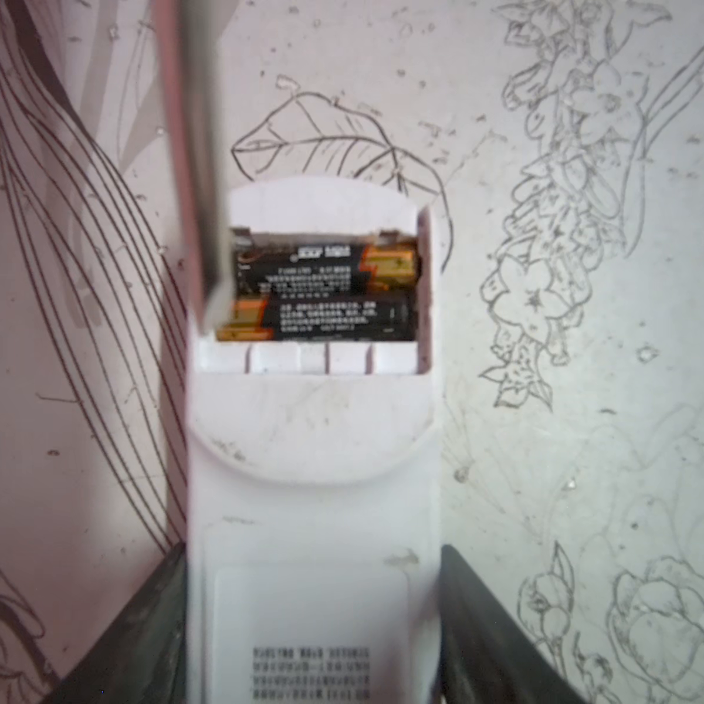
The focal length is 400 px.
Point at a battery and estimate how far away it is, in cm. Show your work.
Pixel: (375, 316)
Opposite edges: (232, 316), (414, 316)
Span in pixels = 414 - 232 = 182 px
Real span ≈ 4.0 cm
Distance from the camera = focal length · real span / span in pixels = 400 · 4.0 / 182 = 8.8 cm
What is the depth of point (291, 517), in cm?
8.2
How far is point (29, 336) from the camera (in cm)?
10.5
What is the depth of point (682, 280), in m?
0.101
